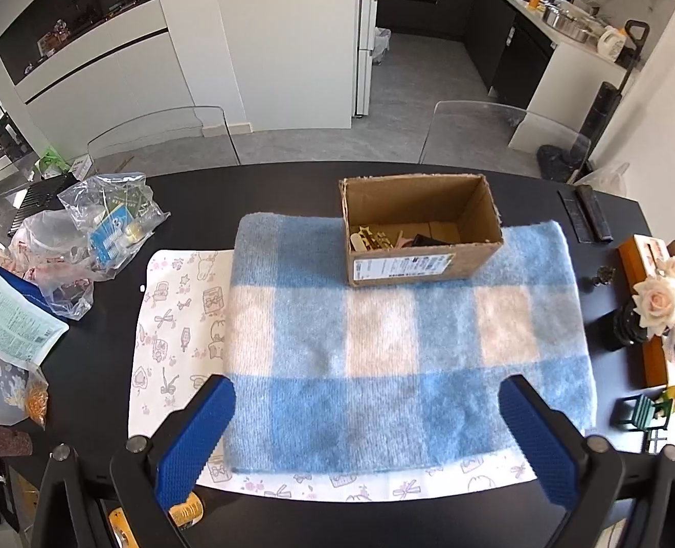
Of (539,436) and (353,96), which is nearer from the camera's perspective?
(539,436)

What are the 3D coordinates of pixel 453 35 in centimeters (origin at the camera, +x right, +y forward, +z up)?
(102.7, 220.5, 229.8)

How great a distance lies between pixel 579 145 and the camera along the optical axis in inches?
21.57

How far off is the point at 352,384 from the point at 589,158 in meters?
1.953

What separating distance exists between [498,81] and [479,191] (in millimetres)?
1971

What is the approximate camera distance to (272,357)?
42.7 centimetres

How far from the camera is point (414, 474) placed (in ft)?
1.225

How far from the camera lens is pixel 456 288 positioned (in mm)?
461

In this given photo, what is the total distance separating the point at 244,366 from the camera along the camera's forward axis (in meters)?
0.414

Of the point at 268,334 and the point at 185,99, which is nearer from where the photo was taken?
the point at 268,334

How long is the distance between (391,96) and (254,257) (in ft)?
5.974

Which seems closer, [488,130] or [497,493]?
[497,493]

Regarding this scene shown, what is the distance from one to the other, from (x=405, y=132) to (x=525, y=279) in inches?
57.54

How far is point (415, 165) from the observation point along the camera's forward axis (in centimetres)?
59.7

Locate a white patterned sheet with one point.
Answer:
(175, 314)

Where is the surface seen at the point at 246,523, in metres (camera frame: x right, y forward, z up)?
(-0.149, 0.347, -0.369)

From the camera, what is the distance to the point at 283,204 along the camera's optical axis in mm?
568

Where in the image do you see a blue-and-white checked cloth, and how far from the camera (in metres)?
[401, 356], 0.423 metres

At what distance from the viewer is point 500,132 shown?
0.583 metres

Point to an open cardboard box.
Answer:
(421,248)
